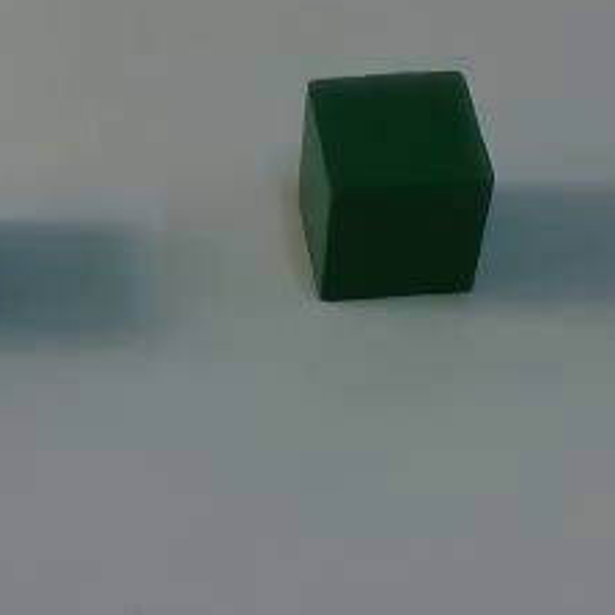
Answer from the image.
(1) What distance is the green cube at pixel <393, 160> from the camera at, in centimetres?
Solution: approx. 49.4 cm
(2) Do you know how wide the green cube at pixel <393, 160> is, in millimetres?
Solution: approx. 62 mm
